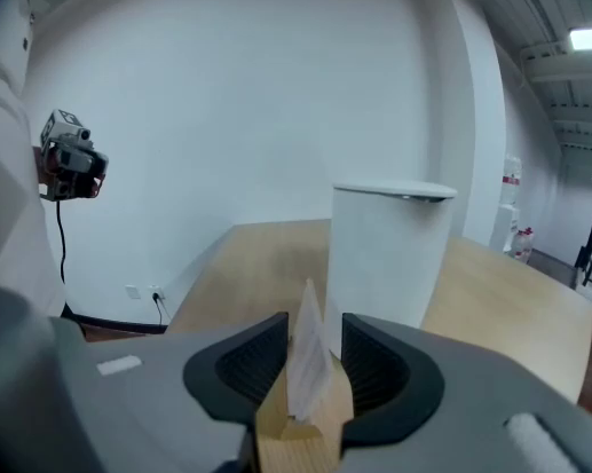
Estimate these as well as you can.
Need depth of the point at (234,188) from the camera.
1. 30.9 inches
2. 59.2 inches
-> 1. 30.9 inches
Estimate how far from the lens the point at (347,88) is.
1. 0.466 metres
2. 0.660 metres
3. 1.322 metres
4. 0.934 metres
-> 2. 0.660 metres
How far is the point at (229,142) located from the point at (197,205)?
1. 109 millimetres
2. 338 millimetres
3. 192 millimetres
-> 2. 338 millimetres
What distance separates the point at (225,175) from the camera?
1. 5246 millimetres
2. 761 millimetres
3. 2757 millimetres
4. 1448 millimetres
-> 2. 761 millimetres
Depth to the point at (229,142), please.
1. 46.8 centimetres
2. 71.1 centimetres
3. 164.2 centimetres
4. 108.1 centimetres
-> 2. 71.1 centimetres
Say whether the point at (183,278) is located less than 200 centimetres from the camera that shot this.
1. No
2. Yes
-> 2. Yes
